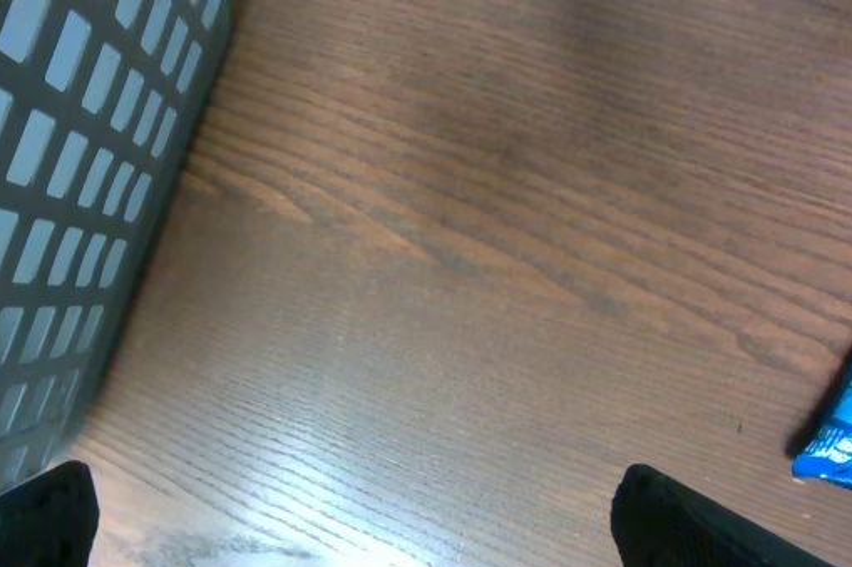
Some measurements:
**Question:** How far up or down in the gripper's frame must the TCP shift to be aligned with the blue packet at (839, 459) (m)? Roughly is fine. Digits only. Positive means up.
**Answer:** -0.11

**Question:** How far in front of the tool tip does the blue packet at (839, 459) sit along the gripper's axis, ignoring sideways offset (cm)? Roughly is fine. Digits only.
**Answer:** 13

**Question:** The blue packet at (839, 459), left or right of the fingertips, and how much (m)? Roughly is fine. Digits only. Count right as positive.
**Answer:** 0.24

